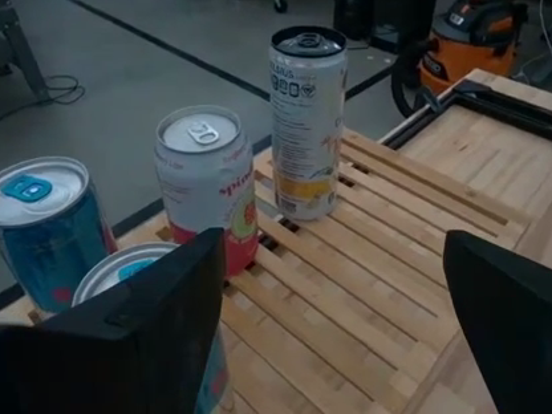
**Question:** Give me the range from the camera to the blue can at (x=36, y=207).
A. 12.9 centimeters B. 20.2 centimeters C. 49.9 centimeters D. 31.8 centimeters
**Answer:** B.

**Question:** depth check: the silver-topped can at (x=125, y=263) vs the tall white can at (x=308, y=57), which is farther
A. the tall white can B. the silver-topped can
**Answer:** A.

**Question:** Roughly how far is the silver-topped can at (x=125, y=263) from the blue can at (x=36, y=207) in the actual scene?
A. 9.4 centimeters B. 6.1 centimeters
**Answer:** B.

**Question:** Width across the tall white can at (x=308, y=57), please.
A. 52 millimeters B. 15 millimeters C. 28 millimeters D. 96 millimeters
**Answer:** A.

